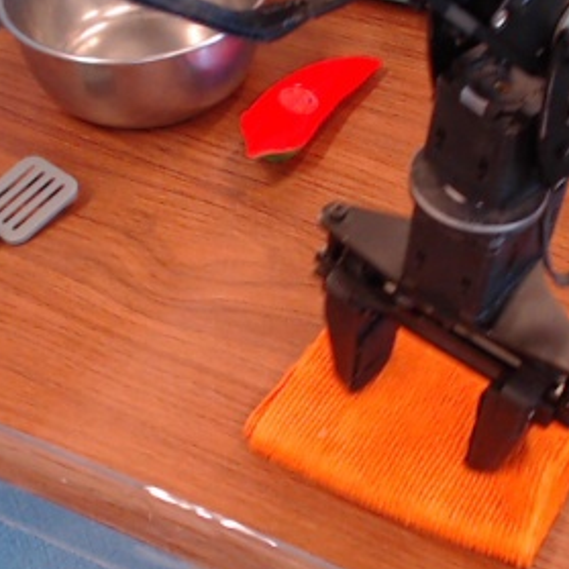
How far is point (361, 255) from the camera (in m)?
0.404
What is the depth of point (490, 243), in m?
0.349
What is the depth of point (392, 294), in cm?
40.3
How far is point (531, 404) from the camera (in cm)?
37.4
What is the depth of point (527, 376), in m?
0.378
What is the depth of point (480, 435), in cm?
39.5
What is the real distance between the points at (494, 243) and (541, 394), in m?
0.057
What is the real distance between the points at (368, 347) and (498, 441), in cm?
6.1
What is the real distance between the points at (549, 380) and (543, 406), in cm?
1.0
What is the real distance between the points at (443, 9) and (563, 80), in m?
0.051
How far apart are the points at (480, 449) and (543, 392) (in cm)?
3.3
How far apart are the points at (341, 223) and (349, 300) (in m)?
0.025
